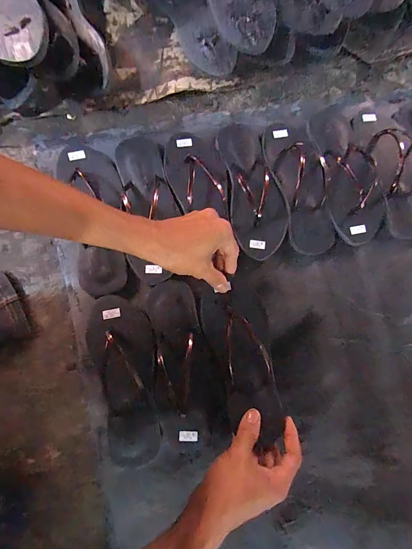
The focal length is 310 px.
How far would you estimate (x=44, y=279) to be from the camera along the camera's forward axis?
458 mm

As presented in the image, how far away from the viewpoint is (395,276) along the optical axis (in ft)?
1.594

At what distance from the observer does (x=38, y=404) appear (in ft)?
1.389

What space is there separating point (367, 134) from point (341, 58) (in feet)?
0.527

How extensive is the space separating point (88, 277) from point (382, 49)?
25.97 inches

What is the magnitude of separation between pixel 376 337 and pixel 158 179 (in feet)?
1.368

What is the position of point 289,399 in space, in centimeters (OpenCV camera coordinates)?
(11.3, 17.0, 41.7)

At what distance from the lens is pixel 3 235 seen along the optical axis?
0.465 meters

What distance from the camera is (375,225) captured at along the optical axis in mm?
487

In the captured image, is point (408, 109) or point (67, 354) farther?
point (408, 109)

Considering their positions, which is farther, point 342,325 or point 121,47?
point 121,47

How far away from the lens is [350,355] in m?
0.458

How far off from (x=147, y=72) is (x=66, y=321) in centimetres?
43.1

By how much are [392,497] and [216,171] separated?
1.712 ft

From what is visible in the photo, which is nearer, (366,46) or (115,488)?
(115,488)

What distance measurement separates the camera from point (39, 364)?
1.434 feet

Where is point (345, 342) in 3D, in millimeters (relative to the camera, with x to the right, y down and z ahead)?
(211, 103, 463)

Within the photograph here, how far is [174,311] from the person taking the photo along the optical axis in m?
0.446

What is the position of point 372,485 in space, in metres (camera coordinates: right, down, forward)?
(0.223, 0.284, 0.410)

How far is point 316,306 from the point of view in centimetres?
47.1

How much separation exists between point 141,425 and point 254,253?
0.291 meters
